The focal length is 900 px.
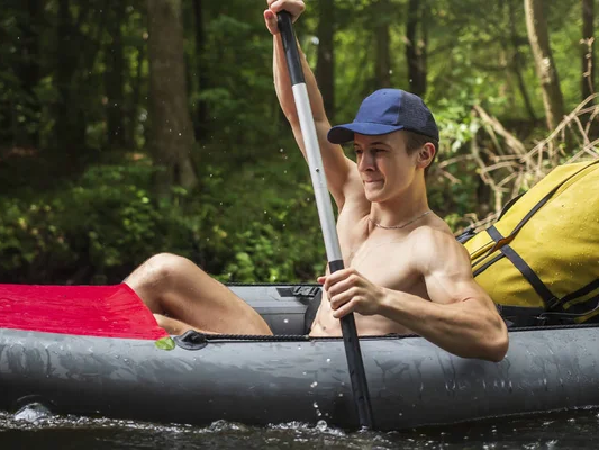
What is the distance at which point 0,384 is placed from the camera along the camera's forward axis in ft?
9.62

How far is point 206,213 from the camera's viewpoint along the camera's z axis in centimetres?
754

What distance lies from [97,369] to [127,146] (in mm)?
7472

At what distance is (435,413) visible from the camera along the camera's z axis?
120 inches

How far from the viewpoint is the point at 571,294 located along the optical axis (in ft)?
11.6

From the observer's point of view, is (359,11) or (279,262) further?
(359,11)

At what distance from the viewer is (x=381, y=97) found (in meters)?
3.10

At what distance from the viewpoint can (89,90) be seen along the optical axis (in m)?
10.2

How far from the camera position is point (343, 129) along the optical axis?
10.0 feet

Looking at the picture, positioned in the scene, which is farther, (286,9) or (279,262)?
(279,262)

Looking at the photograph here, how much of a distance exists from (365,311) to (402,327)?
1.69 feet

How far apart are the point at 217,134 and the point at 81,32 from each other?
225cm

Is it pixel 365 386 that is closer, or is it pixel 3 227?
pixel 365 386

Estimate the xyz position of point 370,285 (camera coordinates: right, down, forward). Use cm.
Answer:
(21, 18, 273)

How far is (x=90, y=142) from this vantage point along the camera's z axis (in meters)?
10.00

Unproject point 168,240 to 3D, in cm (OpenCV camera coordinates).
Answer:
(-107, 12, 731)

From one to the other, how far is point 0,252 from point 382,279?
4750 mm

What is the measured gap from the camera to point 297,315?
4.07 metres

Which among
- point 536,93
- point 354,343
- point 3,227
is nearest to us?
point 354,343

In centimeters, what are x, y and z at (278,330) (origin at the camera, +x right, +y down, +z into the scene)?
(-10, 47, 401)

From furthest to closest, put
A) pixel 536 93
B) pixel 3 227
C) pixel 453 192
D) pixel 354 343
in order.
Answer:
pixel 536 93, pixel 453 192, pixel 3 227, pixel 354 343

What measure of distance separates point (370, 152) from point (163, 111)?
4980 mm

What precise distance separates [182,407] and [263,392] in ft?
0.88
